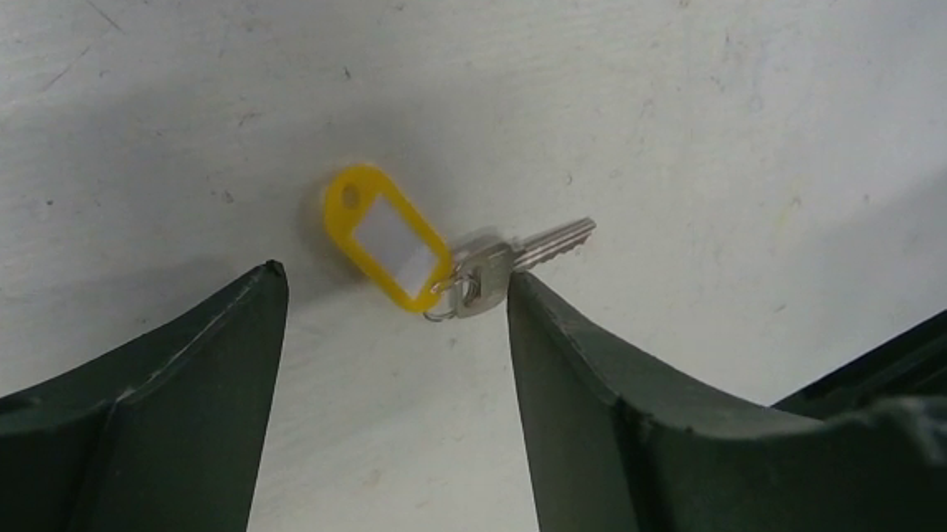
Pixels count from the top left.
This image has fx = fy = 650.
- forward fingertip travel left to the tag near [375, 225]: 2.2 cm
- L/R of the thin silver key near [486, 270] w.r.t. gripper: right
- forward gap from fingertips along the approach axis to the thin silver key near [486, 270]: 2.6 cm
